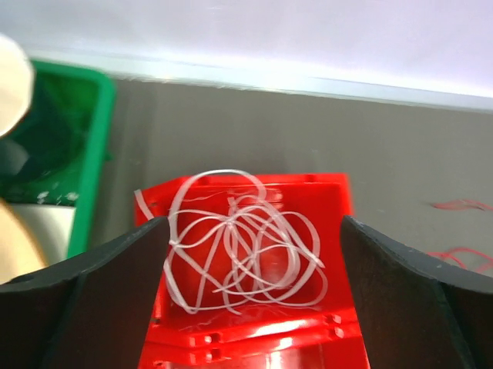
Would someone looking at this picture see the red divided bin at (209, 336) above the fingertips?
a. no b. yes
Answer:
a. no
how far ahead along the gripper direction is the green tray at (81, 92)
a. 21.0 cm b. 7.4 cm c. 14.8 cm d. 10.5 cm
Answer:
c. 14.8 cm
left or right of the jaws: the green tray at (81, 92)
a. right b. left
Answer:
b. left
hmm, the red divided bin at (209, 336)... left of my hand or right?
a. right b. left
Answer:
b. left
